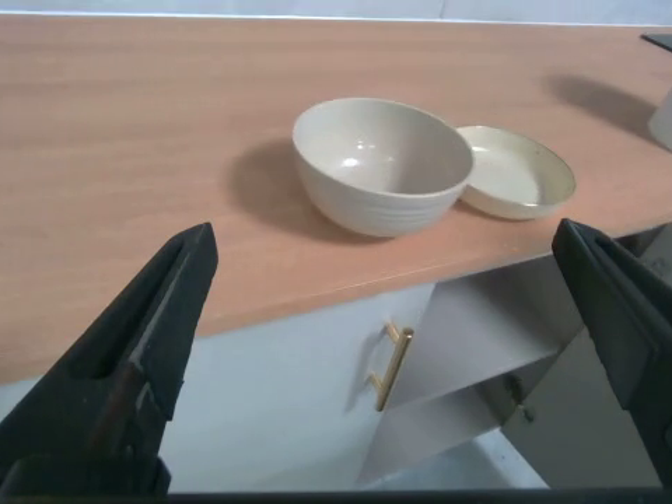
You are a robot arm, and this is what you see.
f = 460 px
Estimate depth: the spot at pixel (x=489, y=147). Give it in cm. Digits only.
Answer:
48.3
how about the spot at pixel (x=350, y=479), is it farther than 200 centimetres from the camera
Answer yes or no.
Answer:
no
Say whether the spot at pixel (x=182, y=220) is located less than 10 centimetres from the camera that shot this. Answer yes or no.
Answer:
no
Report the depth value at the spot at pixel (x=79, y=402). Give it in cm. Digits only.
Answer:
7.1
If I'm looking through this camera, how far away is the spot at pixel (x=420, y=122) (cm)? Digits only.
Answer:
40.0
